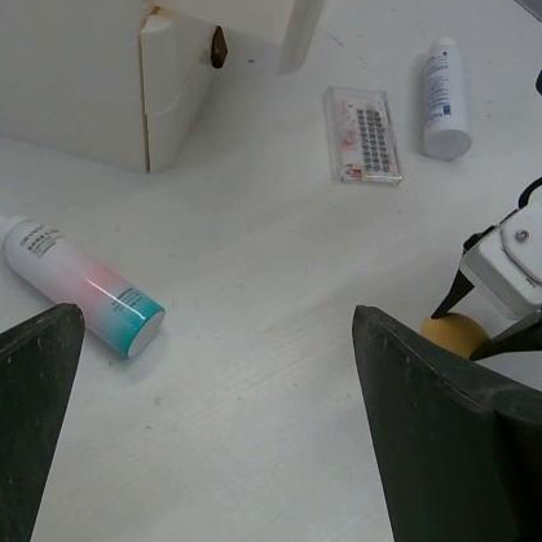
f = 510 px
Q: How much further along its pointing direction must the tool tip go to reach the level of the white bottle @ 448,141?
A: 319 millimeters
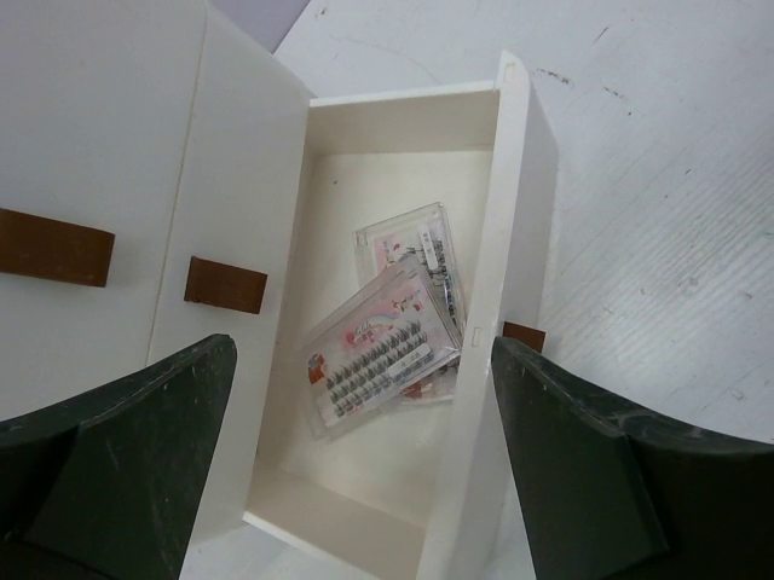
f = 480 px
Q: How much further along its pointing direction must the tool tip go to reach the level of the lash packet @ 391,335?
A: 93 millimeters
